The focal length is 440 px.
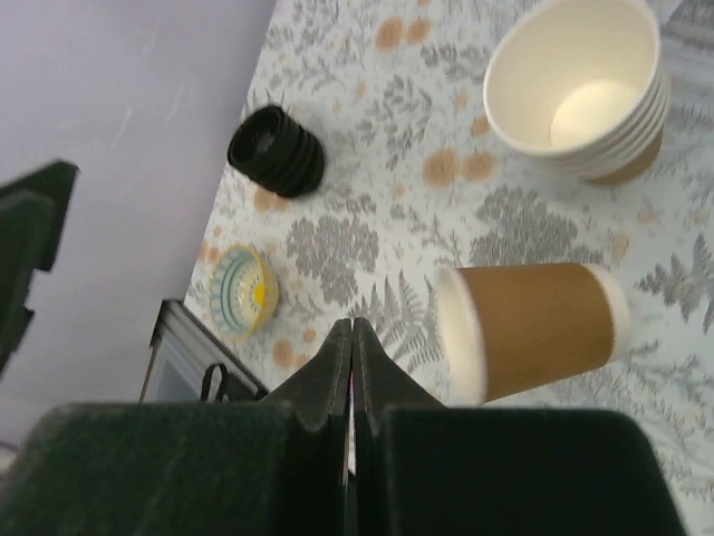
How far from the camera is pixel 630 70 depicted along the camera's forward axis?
21.4cm

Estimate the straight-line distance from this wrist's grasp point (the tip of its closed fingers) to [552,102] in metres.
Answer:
0.179

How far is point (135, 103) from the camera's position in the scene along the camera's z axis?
0.604 metres

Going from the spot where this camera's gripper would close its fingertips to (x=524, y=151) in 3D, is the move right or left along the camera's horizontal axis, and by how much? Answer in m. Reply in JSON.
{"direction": "right", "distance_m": 0.094}

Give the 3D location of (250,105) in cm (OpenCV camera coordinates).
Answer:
(-16.2, -25.3, 66.0)

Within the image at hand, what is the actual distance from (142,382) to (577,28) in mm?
828

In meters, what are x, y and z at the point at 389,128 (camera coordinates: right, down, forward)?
(0.036, -0.159, 0.485)

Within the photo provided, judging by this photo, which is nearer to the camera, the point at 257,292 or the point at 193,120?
the point at 257,292

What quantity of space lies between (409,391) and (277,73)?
24.91 inches

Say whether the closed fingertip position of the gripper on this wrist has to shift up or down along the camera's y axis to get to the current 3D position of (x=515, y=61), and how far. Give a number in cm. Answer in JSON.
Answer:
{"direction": "up", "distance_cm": 14.1}

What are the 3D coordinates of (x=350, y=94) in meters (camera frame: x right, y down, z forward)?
(-0.008, -0.215, 0.528)

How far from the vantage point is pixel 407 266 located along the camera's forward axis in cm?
45.6

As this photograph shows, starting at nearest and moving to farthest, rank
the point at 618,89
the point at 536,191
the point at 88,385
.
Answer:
the point at 618,89 < the point at 536,191 < the point at 88,385

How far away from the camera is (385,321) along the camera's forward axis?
0.468 metres

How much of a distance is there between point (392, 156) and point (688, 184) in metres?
0.270

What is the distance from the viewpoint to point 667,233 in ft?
1.032

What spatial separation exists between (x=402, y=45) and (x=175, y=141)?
1.227ft

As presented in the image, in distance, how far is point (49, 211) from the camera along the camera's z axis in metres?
0.199

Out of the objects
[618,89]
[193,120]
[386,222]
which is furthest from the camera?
[193,120]

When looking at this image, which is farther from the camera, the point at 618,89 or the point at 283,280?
the point at 283,280

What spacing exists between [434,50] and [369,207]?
0.176 meters

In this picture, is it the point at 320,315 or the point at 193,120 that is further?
the point at 193,120

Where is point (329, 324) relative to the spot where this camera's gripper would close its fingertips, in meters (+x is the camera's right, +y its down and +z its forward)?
(-0.031, 0.042, 0.370)

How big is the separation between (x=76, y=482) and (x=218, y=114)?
73.7 cm

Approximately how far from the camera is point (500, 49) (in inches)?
10.05

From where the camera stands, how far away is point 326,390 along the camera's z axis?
8.6cm

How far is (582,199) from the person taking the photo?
1.159ft
